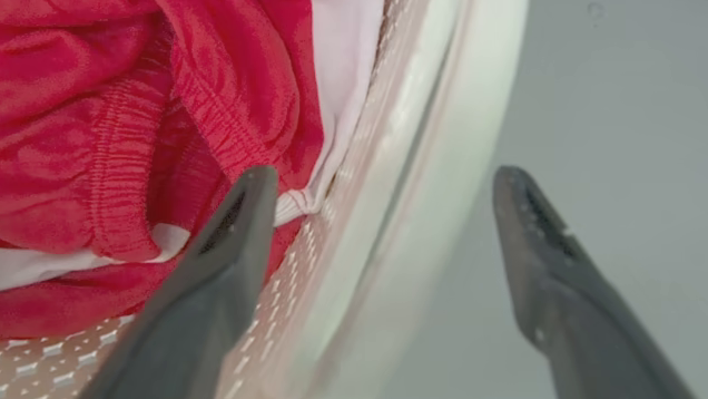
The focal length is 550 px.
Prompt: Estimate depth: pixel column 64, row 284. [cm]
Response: Roughly 21.5 centimetres

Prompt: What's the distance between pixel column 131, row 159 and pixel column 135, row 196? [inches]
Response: Roughly 0.5 inches

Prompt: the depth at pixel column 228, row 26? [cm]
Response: Roughly 18.6 centimetres

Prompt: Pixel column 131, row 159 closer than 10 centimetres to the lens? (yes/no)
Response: No

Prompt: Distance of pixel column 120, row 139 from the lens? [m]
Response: Roughly 0.196 metres

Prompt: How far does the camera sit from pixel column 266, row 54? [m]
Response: Roughly 0.187 metres

